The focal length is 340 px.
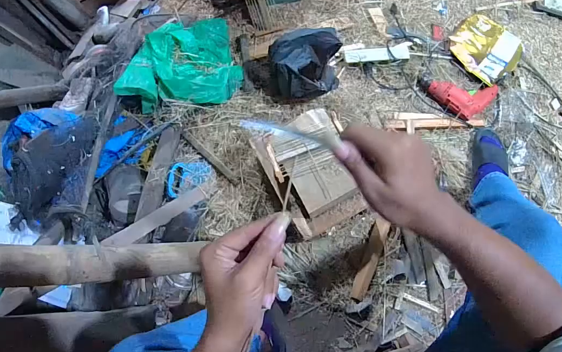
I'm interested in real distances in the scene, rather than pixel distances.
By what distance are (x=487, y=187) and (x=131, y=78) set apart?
3.068ft

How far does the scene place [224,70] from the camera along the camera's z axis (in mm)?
915

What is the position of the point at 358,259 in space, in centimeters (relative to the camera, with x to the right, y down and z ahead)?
(19.9, 20.8, 81.7)

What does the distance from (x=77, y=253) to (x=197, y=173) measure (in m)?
0.441

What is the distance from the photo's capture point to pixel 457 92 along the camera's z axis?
2.832ft

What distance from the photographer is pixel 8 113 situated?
96.1 centimetres

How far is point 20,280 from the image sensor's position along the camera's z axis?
440 mm

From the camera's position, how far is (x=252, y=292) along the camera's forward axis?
28.9cm

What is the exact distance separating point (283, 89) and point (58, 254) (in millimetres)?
660

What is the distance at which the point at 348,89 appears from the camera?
0.950 m

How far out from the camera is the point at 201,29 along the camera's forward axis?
0.955 m

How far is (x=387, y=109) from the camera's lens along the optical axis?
0.917 meters

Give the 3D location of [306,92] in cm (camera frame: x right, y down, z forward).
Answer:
(6.7, -21.4, 83.7)

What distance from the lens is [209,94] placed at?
891 mm

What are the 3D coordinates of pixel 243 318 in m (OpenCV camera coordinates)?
(-0.033, 0.132, 0.289)
